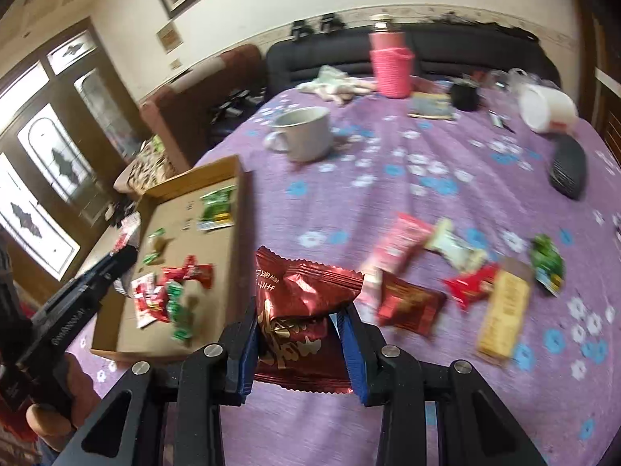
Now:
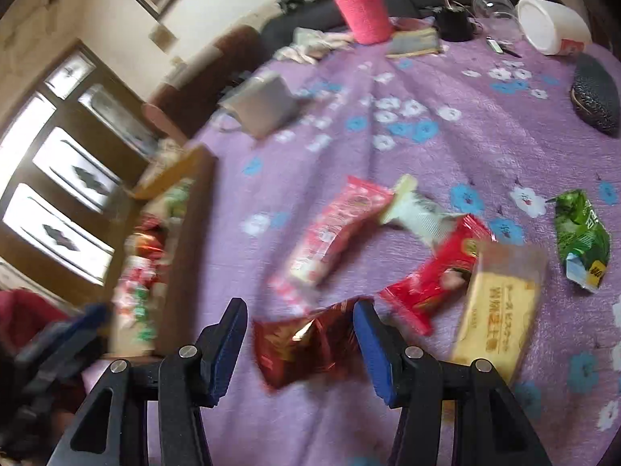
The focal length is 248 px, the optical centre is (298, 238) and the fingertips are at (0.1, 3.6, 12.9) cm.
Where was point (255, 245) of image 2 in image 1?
[314, 256]
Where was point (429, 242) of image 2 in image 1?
[458, 263]
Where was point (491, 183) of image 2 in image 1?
[490, 228]
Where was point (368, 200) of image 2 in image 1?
[419, 231]
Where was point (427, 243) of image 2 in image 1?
[457, 263]
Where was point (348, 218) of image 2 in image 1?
[408, 241]
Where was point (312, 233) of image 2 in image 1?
[382, 249]
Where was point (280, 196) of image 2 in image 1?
[333, 218]
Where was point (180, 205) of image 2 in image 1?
[218, 210]
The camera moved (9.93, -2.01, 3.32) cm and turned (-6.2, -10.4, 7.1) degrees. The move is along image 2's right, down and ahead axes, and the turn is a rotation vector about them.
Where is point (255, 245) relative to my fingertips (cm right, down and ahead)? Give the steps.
Same point in image 1: (314, 256)
Lens distortion: small
Without the rotation = (314, 256) rotated by (6.2, 10.4, -7.1) degrees = (361, 224)
Parallax in x = 361 − 255 = 106 px
Pixels from centre = 361 − 298 = 63 px
Depth = (focal length × move right − pixels from centre × move ahead) / parallax = (248 × 9.93 − 63 × 3.32) / 106 = (2462.64 − 209.16) / 106 = 2253.48 / 106 = 21.3 cm
Right of the camera = (x − centre x) × depth / focal length = (255 − 298) × 21.3 / 248 = -3.7 cm
Down from the camera = (y − centre y) × depth / focal length = (245 − 238) × 21.3 / 248 = 0.6 cm
From the fingertips = (right, down, depth) − fingertips = (-3.7, 0.6, 21.3) − (0.1, 3.6, 12.9) = (-3.8, -3.0, 8.4) cm
Would the fingertips close on that exact spot? no
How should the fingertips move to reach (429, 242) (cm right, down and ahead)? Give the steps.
Same point in image 1: (458, 263)
Lens distortion: too large to triangulate
Estimated depth ≈ 12.1 cm
Right of the camera ≈ 7.1 cm
Down from the camera ≈ 0.2 cm
From the fingertips = (right, down, depth) − fingertips = (7.1, 0.2, 12.1) − (0.1, 3.6, 12.9) = (7.0, -3.4, -0.8) cm
Would the fingertips close on that exact spot? no
